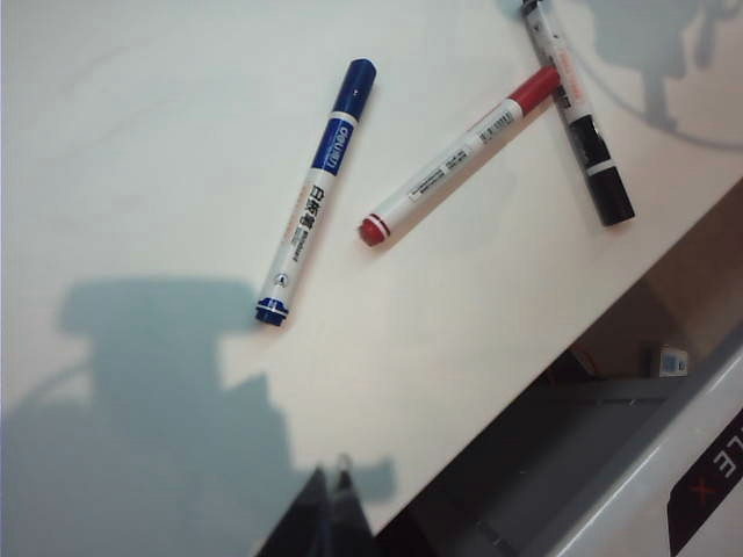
In a mirrored, selfie-style preview of this shot, which way from the black marker at column 605, row 182 is the blue marker at column 274, row 301: right or left?

Right

With the camera turned upside down around its lens axis, which side of the red cap at column 535, row 89 would the blue marker at column 274, row 301 be on, right or left?

Right

Trimming the image upward from its lower edge, which of the blue marker at column 274, row 301 or the black marker at column 605, row 182 is the last to be trimmed off?

The black marker

